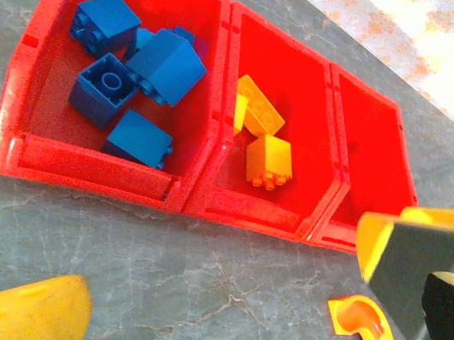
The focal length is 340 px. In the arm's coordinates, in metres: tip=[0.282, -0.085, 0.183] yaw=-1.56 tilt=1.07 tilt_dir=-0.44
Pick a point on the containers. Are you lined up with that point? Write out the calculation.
Containers: at (90, 163)
Where the gripper would land if lowered straight down: (91, 314)
Offset right in the picture ~ -0.027 m
Offset up in the picture ~ 0.083 m
Picture right, in the arm's axes = (cos(yaw), sin(yaw)) = (cos(-1.56), sin(-1.56)) = (0.011, -1.000)
Picture up, in the arm's axes = (-sin(yaw), cos(yaw)) = (1.000, 0.011)
Move = offset right * picture right + offset up * picture up = -0.027 * (0.011, -1.000) + 0.083 * (1.000, 0.011) = (0.083, 0.028) m
New position = tip + move = (0.282, -0.085) + (0.083, 0.028) = (0.365, -0.057) m
Distance to move = sqrt(0.083**2 + 0.028**2) = 0.088 m
Lined up (within 0.02 m)? 0.088 >= 0.02, so no
